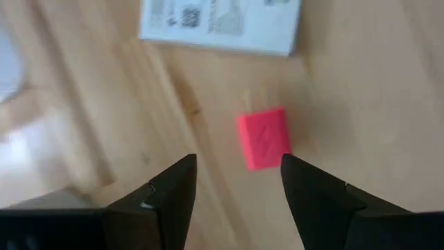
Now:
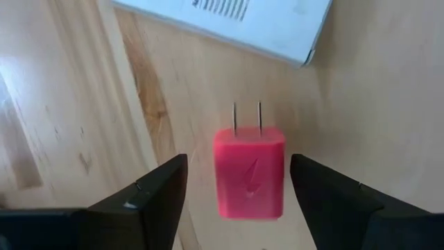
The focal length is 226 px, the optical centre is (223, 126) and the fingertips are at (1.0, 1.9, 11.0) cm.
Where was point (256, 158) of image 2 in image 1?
[266, 123]
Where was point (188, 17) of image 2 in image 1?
[204, 40]
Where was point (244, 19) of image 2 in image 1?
[242, 33]
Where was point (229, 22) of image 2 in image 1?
[232, 37]
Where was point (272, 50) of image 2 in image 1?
[265, 49]
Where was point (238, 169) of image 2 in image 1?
[255, 133]
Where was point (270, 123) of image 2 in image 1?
[276, 103]
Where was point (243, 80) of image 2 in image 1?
[251, 75]
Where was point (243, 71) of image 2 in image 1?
[249, 69]
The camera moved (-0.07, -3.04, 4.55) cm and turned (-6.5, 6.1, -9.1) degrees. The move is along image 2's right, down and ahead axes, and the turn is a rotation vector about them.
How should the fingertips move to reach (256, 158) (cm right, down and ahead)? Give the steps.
Match in image 1: (266, 123)
Lens distortion: small
Corrected for the turn = (266, 123) rotated by (6.5, -6.1, 9.1) degrees = (244, 102)
Shift in y = 102 - 158 = -56 px
Pixels from centre = 102 - 126 = -24 px
Depth = (focal length × move down - pixels from centre × move ahead) / shift = (226 × (-3.04) - (-24) × 4.55) / (-56) = (-687.04 - (-109.2)) / (-56) = -577.84 / (-56) = 10.3 cm
Right of the camera = (x - centre x) × depth / focal length = (256 - 223) × 10.3 / 226 = 1.5 cm
Down from the camera = (y - centre y) × depth / focal length = (158 - 126) × 10.3 / 226 = 1.5 cm
Offset = (right, down, depth) - fingertips = (1.5, 1.5, 10.3) - (1.0, 1.9, 11.0) = (0.5, -0.4, -0.7) cm
Between the fingers? yes
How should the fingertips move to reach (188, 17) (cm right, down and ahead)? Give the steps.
Match in image 1: (204, 40)
Lens distortion: small
Corrected for the turn = (204, 40) rotated by (6.5, -6.1, 9.1) degrees = (195, 4)
Shift in y = 4 - 17 = -13 px
Pixels from centre = 4 - 126 = -122 px
Depth = (focal length × move down - pixels from centre × move ahead) / shift = (226 × (-3.04) - (-122) × 4.55) / (-13) = (-687.04 - (-555.1)) / (-13) = -131.94 / (-13) = 10.1 cm
Right of the camera = (x - centre x) × depth / focal length = (188 - 223) × 10.1 / 226 = -1.6 cm
Down from the camera = (y - centre y) × depth / focal length = (17 - 126) × 10.1 / 226 = -4.9 cm
Offset = (right, down, depth) - fingertips = (-1.6, -4.9, 10.1) - (1.0, 1.9, 11.0) = (-2.6, -6.8, -0.9) cm
Between the fingers? no
